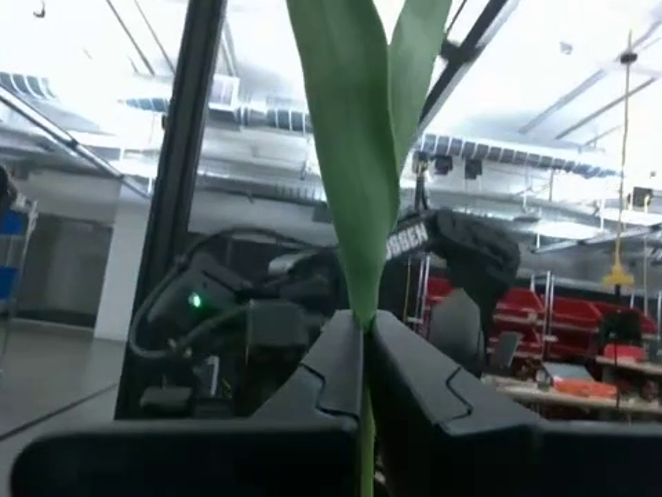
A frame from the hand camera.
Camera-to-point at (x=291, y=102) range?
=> 3.98m.
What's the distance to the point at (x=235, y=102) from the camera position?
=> 3.94m.
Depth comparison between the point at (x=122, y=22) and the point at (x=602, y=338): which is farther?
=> The point at (x=602, y=338).
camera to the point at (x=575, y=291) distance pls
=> 4.53m.
